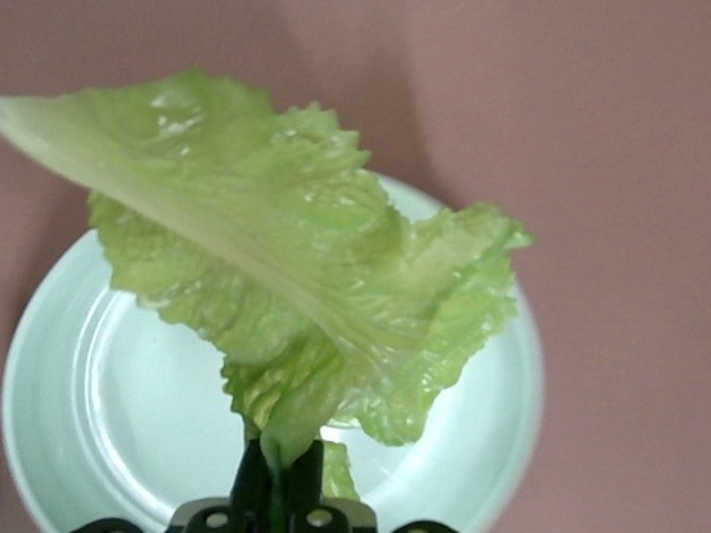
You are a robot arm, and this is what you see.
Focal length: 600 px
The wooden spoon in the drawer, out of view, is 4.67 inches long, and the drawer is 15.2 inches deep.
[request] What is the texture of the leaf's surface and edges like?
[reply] The leaf has a crinkled, glossy surface with ruffled, jagged edges.
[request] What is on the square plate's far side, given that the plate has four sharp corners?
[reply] The plate is round, without corners.
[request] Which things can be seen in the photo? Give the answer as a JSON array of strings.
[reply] ["lettuce leaf", "plate", "gripper", "tabletop"]
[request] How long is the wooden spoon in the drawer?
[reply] The wooden spoon is 4.67 inches long.
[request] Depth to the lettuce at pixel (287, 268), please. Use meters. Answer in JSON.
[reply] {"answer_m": 0.144}
